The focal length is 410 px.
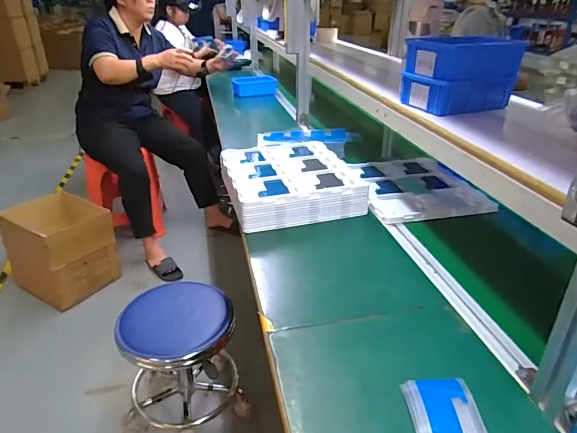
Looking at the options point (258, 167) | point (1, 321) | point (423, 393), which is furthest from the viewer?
point (1, 321)

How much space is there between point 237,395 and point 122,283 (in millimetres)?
817

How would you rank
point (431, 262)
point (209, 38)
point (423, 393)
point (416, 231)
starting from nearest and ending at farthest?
point (423, 393) → point (431, 262) → point (416, 231) → point (209, 38)

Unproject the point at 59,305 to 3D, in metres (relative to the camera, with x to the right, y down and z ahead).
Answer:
(-0.871, 0.339, 1.577)

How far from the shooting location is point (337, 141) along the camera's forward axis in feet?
3.838

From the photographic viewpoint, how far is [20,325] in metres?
1.510

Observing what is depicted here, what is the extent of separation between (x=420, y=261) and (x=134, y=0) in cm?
159.4

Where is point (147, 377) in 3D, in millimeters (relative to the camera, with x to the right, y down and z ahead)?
(-455, 519, 1335)

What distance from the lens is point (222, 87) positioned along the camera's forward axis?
2471 millimetres

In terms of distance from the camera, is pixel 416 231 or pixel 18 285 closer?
pixel 416 231

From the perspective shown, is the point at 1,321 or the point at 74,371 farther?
the point at 1,321

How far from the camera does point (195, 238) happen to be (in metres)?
2.110

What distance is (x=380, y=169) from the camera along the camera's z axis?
3.603 ft

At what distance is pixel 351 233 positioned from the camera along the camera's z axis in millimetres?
859

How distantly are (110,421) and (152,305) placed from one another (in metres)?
0.461

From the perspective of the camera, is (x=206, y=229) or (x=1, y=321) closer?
(x=1, y=321)

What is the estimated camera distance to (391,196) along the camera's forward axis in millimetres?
960

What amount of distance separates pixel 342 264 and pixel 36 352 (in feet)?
4.017

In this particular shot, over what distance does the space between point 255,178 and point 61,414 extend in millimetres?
986

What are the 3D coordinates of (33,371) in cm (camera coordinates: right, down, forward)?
(-83.9, 51.0, 136.3)

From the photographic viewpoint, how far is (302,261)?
2.565ft

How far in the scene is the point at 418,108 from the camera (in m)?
0.799

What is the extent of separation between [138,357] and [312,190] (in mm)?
623
